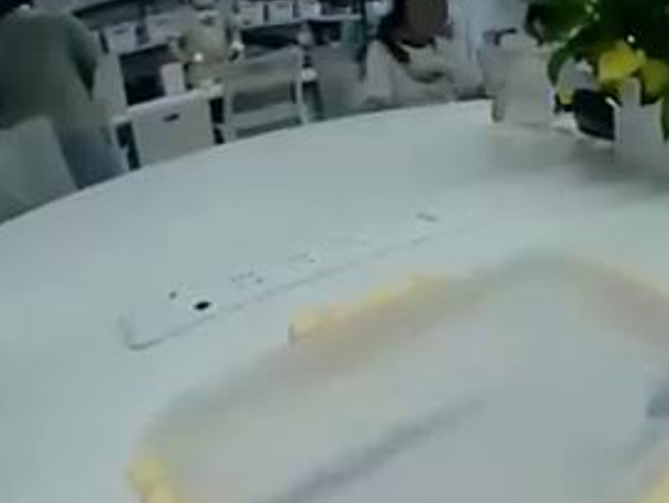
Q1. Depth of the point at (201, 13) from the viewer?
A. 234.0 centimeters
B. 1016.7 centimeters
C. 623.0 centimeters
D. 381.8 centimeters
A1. D. 381.8 centimeters

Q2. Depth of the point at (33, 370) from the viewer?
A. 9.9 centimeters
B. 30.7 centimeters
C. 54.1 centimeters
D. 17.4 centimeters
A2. B. 30.7 centimeters

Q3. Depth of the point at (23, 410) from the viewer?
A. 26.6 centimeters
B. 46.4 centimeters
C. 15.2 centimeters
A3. A. 26.6 centimeters

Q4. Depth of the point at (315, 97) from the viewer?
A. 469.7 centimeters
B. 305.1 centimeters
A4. B. 305.1 centimeters

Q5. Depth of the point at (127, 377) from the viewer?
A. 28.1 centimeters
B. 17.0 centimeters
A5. A. 28.1 centimeters

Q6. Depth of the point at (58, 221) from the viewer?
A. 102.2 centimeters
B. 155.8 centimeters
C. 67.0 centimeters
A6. C. 67.0 centimeters

